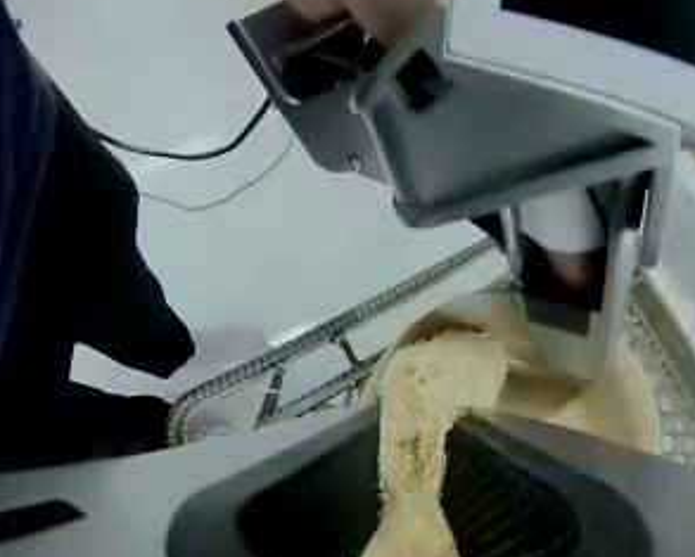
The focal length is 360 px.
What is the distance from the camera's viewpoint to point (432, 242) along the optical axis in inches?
41.78

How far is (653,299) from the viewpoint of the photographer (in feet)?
1.335

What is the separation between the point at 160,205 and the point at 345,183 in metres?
0.564

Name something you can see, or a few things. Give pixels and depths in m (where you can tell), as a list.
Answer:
- pale yellow scrubbing sponge (421, 456)
- bowl (587, 399): 0.137 m

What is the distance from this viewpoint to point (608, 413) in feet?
0.431

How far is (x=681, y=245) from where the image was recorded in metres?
0.985

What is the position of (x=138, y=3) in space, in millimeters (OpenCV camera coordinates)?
(-1005, -1176, 1271)

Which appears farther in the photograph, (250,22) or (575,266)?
(250,22)

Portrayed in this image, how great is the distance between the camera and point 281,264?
1.010 m

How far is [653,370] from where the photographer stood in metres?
0.382

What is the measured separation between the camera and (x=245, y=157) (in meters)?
1.090

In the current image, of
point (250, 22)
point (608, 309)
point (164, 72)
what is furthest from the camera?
point (164, 72)

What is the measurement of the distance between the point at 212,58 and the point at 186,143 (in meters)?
0.399

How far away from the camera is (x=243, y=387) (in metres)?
0.334

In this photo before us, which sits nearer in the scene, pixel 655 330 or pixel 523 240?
pixel 523 240

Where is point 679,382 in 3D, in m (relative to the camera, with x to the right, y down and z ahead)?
(0.458, 0.170, 0.377)

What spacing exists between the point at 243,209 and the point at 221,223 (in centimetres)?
7.3

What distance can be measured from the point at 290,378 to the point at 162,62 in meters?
1.399
